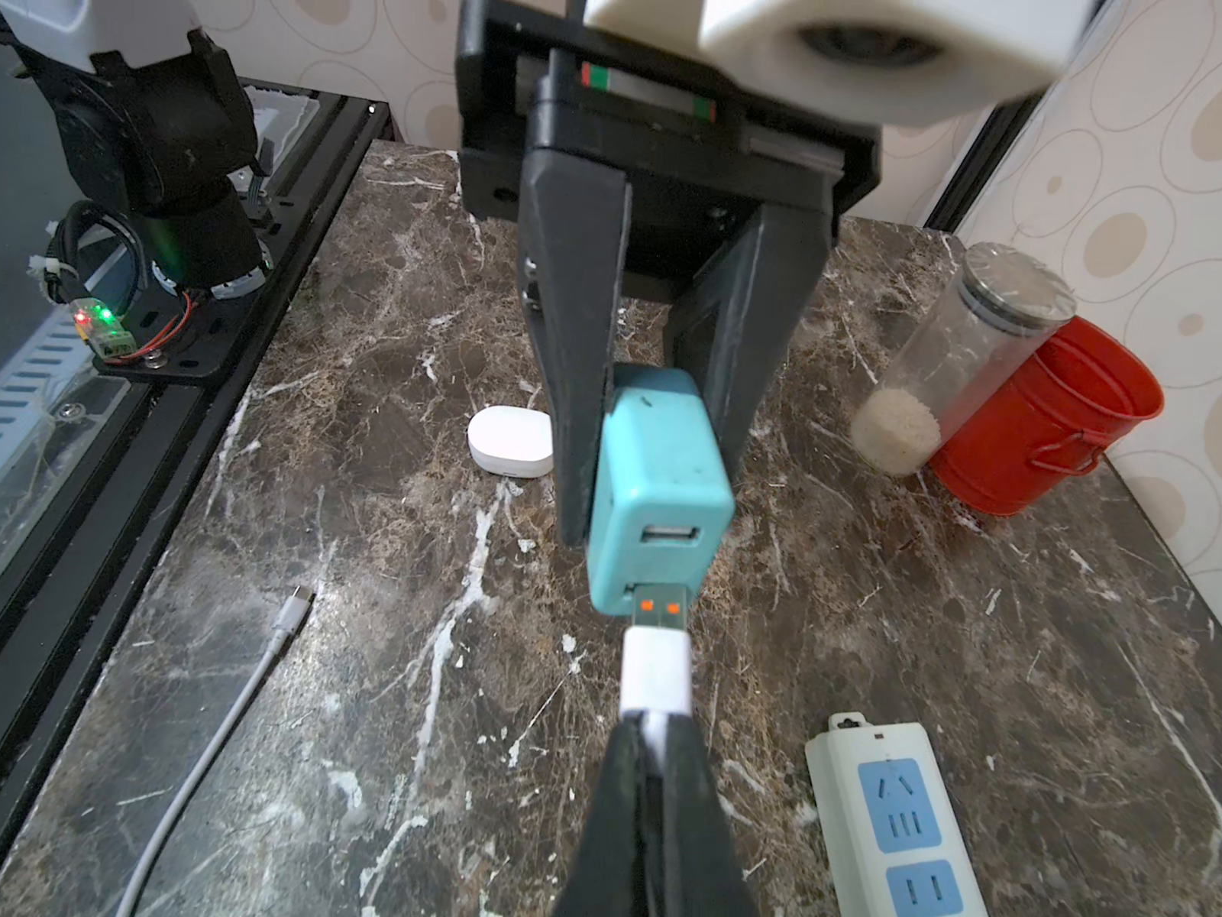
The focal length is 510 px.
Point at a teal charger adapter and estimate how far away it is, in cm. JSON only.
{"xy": [663, 488], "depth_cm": 10.0}
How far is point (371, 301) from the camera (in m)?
0.41
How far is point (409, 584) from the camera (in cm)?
29.2
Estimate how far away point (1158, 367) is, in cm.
47.5
